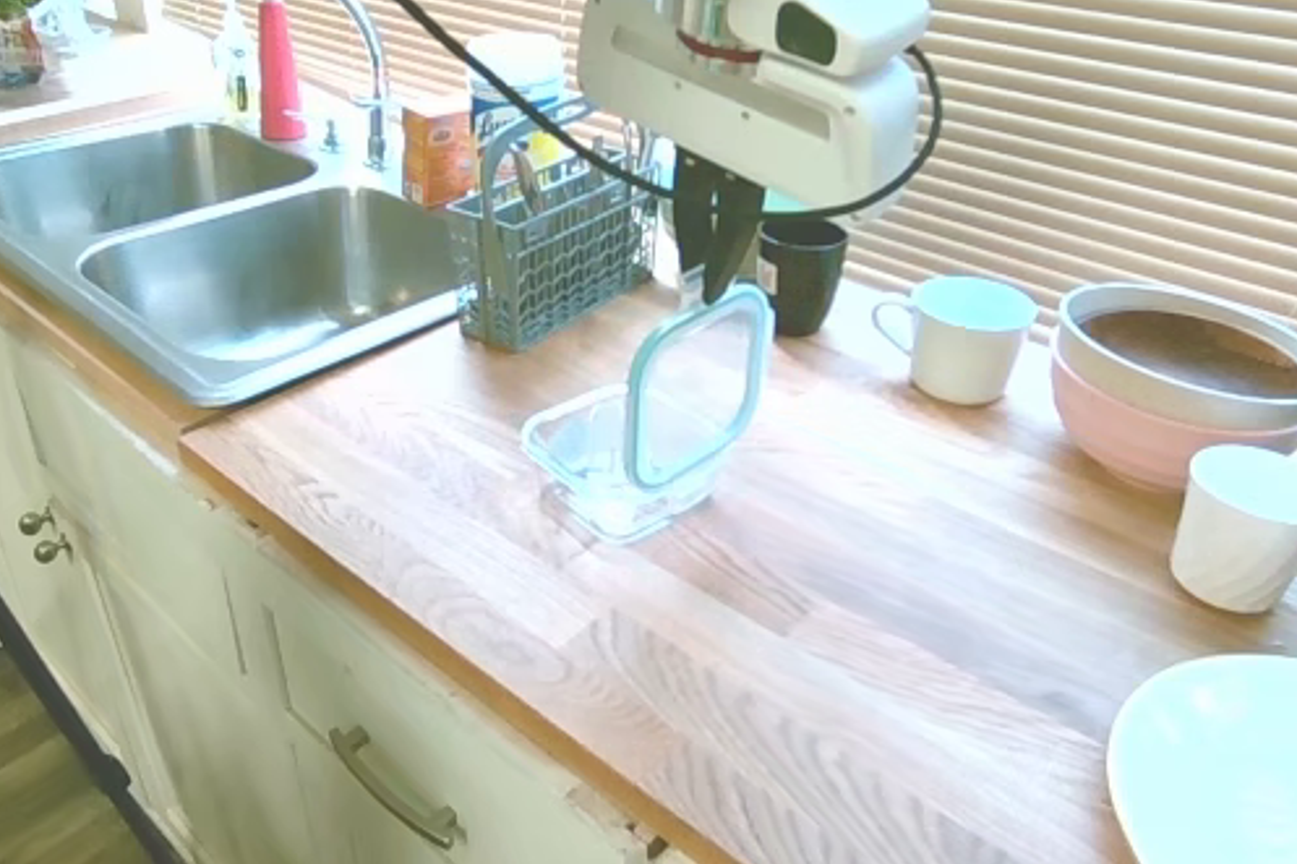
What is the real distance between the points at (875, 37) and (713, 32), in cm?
7.5
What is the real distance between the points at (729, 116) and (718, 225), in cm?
7.1
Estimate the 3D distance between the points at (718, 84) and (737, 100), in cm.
1.3
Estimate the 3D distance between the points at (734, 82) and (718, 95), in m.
0.011
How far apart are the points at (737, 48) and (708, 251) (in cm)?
13.3
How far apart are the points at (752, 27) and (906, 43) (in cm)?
6.8
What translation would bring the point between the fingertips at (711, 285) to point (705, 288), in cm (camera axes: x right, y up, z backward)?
-0.5, -0.3, 1.2
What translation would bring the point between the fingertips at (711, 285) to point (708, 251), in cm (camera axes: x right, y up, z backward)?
-0.5, 1.7, 2.9
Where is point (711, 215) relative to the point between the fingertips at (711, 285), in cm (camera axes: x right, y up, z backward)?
-0.4, 3.7, 3.7
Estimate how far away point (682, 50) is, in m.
0.526
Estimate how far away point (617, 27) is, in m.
0.550
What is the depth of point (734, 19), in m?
0.462
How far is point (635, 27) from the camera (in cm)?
54.1
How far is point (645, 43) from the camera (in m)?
0.541
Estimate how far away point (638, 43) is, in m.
0.545
